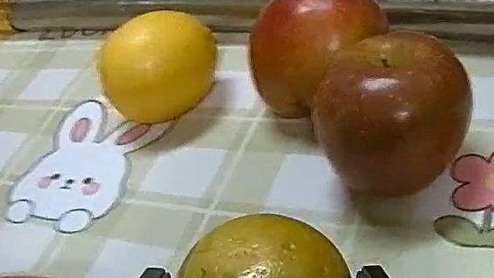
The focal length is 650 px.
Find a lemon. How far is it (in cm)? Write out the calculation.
Pixel: (155, 66)
Endpoints: (106, 97), (211, 33)
Span in the image = √((211 − 106)² + (97 − 33)²) = 123 px
Physical span ≈ 6.2 cm
Distance = focal length × physical span / span in the image = 650 × 6.2 / 123 = 32.8 cm
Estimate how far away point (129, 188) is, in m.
0.309
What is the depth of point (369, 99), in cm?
23.8
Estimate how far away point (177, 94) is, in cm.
32.0
